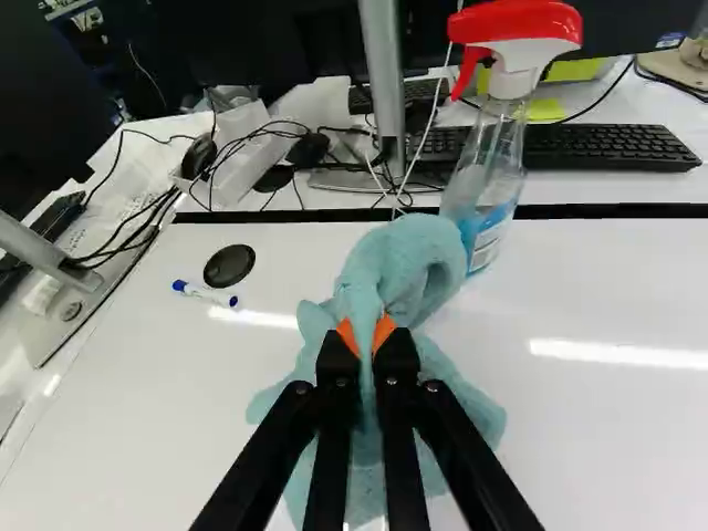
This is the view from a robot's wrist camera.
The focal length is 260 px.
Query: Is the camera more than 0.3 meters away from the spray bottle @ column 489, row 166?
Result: Nope
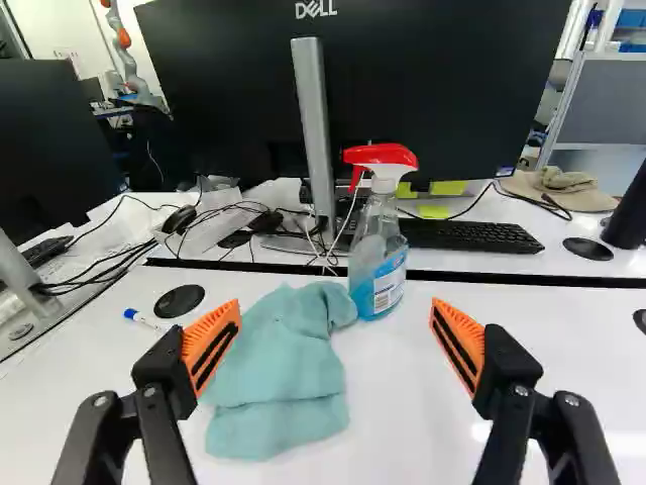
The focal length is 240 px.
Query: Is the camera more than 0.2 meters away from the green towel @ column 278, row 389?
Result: Yep
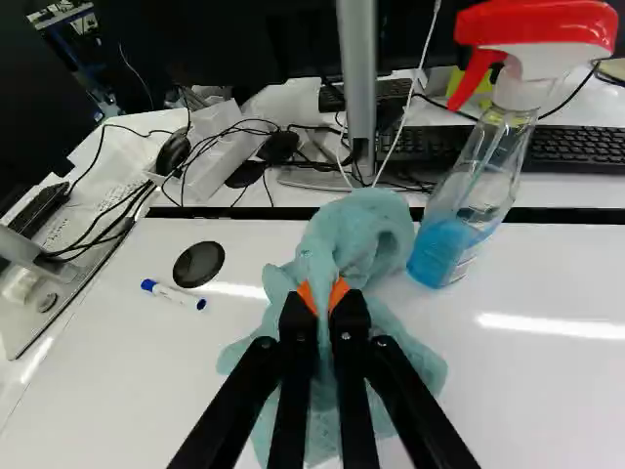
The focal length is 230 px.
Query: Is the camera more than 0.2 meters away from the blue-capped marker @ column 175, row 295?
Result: Yep
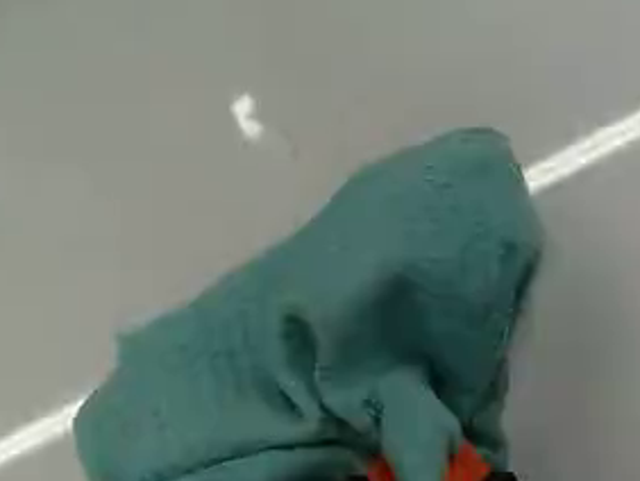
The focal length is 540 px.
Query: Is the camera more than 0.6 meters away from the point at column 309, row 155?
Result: Nope
